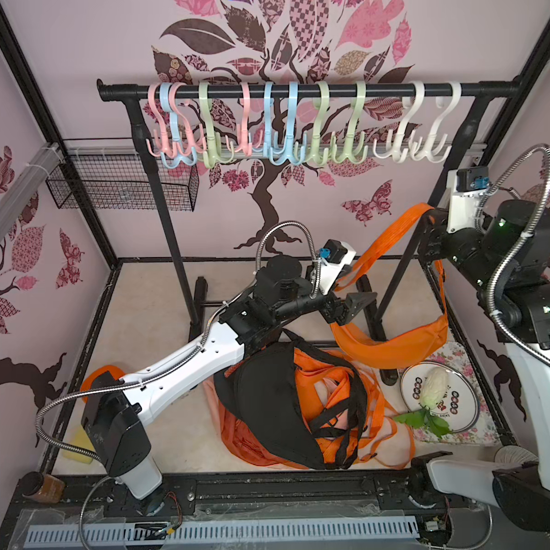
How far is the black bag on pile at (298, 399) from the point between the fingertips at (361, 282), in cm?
33.7
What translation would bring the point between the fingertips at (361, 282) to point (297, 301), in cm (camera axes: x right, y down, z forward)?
-13.4, 3.4, -7.2
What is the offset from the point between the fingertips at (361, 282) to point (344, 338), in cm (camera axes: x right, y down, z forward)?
0.5, 13.1, 14.7
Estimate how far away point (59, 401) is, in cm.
41.2
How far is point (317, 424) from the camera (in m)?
0.80
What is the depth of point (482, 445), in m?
0.81
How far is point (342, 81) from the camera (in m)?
0.82
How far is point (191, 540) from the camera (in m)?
0.70
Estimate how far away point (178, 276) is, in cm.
84.3
